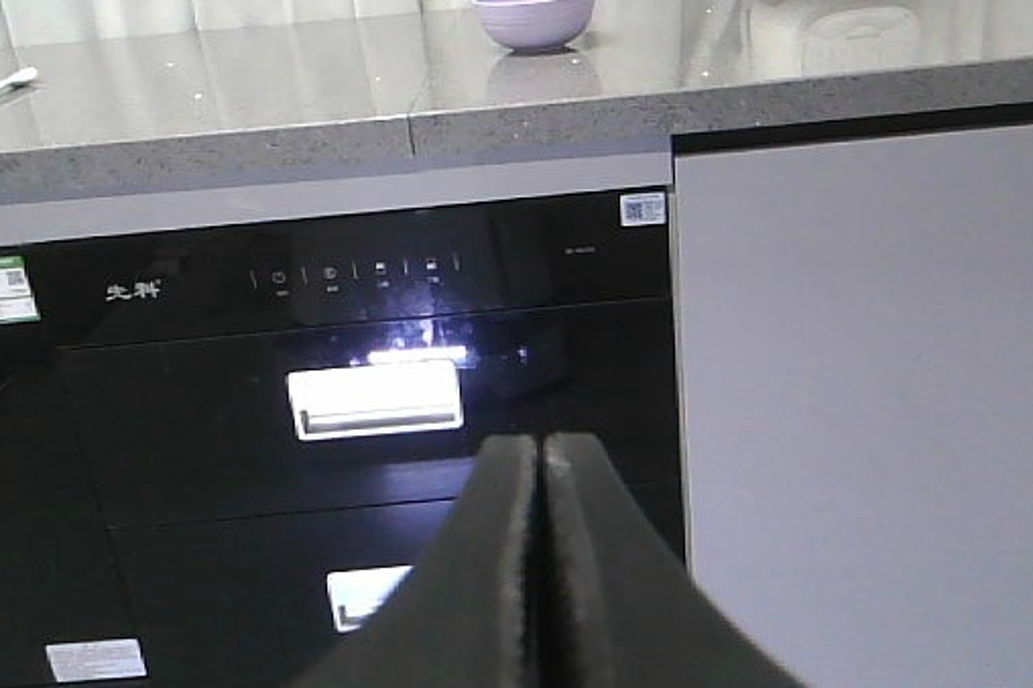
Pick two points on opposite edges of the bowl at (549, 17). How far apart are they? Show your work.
Physical size ≈ 11.7 cm
Edges: (478, 17), (590, 17)
Size in pixels = 590 - 478 = 112 px
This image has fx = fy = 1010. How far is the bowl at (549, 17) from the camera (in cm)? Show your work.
Depth = focal length * physical size / size in pixels = 1010 * 11.7 / 112 = 105.5 cm
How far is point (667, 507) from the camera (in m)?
1.04
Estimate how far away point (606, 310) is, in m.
0.96
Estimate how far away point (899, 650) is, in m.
1.11
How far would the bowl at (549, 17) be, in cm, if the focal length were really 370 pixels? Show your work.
Depth = focal length * physical size / size in pixels = 370 * 11.7 / 112 = 38.7 cm
